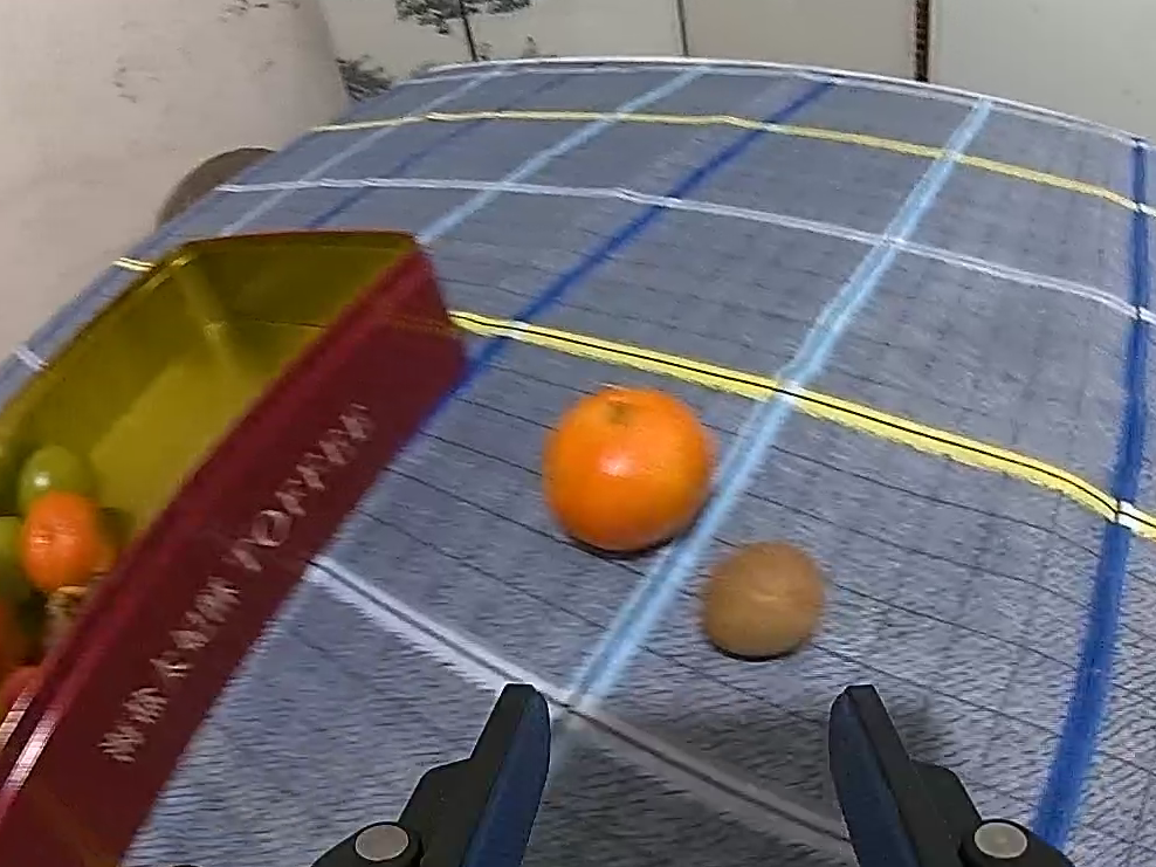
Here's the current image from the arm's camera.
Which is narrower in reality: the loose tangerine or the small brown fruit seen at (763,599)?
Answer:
small brown fruit
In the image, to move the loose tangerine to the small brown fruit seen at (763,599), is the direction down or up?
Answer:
down
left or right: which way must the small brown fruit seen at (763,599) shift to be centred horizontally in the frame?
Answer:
left
